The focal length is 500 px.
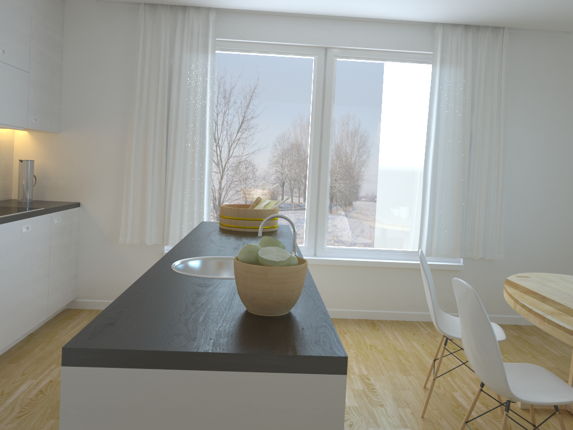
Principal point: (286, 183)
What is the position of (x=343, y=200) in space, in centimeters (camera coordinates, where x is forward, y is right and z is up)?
(460, 53, -15)

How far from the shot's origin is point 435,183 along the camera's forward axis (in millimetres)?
4493

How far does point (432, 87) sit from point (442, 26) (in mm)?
542

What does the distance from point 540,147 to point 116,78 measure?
389cm

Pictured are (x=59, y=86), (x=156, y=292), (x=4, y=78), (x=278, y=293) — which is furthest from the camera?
(x=59, y=86)

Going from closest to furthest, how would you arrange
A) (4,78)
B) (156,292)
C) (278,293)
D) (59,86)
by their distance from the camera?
(278,293) → (156,292) → (4,78) → (59,86)

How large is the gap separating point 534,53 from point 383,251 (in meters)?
2.28

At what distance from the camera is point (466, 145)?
4.44 m

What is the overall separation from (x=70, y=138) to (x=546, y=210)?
4.37m

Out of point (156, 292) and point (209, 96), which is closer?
point (156, 292)

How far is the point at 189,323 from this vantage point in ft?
4.03

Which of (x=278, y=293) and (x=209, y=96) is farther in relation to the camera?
(x=209, y=96)

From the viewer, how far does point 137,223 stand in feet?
14.2

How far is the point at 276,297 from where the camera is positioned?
4.23ft

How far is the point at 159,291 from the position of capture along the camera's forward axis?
1.51 meters

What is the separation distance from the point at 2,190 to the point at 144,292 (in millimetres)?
3359

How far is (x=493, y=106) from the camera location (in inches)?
177

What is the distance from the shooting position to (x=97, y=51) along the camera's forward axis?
4.36 m

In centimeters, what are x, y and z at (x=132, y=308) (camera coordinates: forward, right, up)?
(132, -41, -33)

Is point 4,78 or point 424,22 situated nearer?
point 4,78

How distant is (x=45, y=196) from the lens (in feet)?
14.4

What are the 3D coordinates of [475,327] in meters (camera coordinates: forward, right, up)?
(2.06, 0.79, -0.60)

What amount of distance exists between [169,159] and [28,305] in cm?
157
